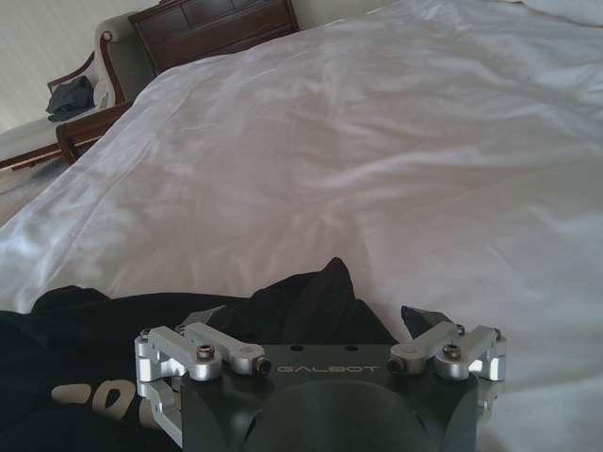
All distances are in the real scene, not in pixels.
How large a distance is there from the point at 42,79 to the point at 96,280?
152.57 inches

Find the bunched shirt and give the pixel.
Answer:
[293,299]

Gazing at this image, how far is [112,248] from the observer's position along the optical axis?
483 millimetres

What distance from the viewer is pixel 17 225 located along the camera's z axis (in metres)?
0.66

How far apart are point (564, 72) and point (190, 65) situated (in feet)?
4.18

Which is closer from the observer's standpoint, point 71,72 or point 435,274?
point 435,274

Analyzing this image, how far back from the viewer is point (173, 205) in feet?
1.74

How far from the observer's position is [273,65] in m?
1.01

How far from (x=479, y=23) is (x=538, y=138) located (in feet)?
1.66

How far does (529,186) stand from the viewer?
34.9 centimetres

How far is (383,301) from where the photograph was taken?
0.978ft

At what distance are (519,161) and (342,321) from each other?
271 mm

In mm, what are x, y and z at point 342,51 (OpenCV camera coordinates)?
(107, -423, 877)

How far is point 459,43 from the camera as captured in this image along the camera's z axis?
2.289ft

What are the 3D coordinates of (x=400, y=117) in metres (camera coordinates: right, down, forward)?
(0.152, -0.163, 0.539)

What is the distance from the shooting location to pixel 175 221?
496mm

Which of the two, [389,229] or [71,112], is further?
[71,112]

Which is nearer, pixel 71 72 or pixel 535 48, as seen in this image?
pixel 535 48
